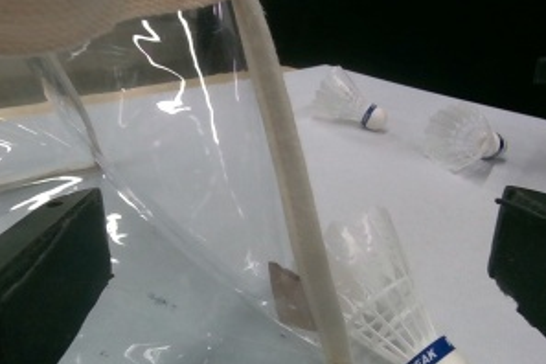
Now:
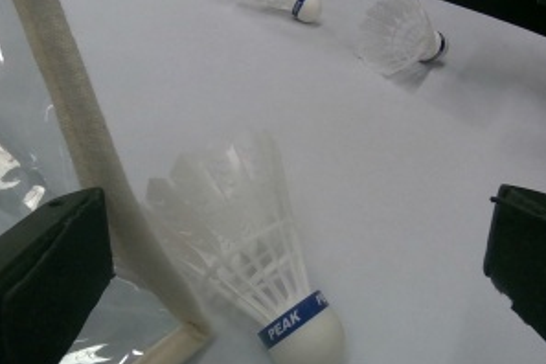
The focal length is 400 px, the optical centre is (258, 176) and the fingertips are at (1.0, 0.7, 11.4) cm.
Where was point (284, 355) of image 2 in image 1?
out of view
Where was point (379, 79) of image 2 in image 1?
[448, 175]
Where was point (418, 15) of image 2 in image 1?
[476, 120]
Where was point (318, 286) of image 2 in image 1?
[443, 333]
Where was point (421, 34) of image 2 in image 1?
[481, 135]
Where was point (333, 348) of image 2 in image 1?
out of view
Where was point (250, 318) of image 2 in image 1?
[385, 363]
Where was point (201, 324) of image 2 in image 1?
out of view
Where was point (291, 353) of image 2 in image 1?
out of view
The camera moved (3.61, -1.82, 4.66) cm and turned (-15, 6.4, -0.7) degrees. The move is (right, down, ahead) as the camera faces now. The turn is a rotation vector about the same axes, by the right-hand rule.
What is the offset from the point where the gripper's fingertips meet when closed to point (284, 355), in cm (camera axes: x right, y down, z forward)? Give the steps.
In image 1: out of view, so can't triangulate
Estimated depth ≈ 13.0 cm
Right of the camera = (x - centre x) · depth / focal length = (284 - 258) · 13.0 / 400 = 0.8 cm
Down from the camera = (y - centre y) · depth / focal length = (355 - 176) · 13.0 / 400 = 5.8 cm
From the fingertips = (right, down, depth) - fingertips = (0.8, 5.8, 13.0) - (1.0, 0.7, 11.4) = (-0.2, 5.1, 1.6) cm
Would closing now pinch that exact spot? no
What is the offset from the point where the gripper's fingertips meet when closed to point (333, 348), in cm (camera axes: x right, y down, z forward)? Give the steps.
In image 1: out of view, so can't triangulate
Estimated depth ≈ 13.3 cm
Right of the camera = (x - centre x) · depth / focal length = (333 - 258) · 13.3 / 400 = 2.5 cm
Down from the camera = (y - centre y) · depth / focal length = (348 - 176) · 13.3 / 400 = 5.7 cm
From the fingertips = (right, down, depth) - fingertips = (2.5, 5.7, 13.3) - (1.0, 0.7, 11.4) = (1.5, 5.0, 1.9) cm
Would closing now pinch that exact spot? no
